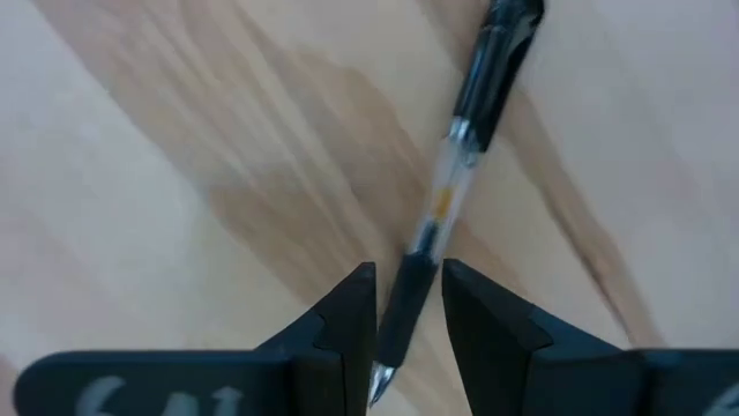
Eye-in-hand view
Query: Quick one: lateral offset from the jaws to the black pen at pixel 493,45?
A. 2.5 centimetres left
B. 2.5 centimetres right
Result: B
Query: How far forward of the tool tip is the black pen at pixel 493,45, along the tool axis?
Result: 2.2 centimetres
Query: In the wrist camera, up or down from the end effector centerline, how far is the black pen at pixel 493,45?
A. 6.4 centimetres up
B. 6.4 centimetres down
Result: A
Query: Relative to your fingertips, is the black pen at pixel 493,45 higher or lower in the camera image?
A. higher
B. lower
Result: A
